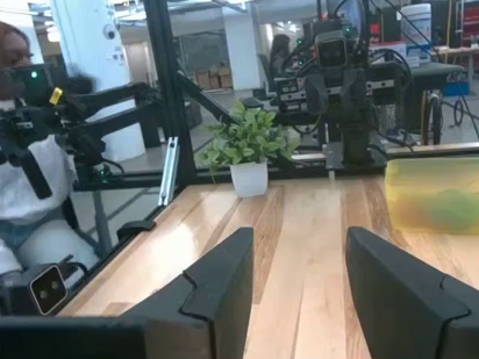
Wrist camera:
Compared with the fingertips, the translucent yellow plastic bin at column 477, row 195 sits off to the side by 24.8 cm right.
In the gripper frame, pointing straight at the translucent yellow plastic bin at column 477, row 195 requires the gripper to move down.
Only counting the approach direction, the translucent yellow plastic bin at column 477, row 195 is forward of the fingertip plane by 32.8 cm.
